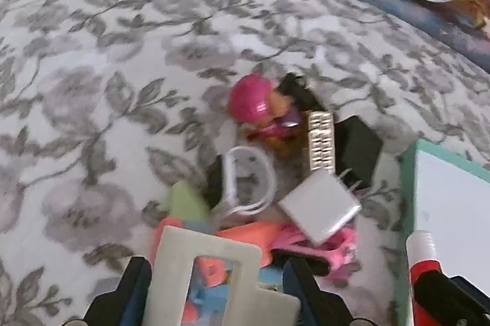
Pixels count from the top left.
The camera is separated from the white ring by 260 mm.
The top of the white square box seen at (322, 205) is 45 mm above the table.
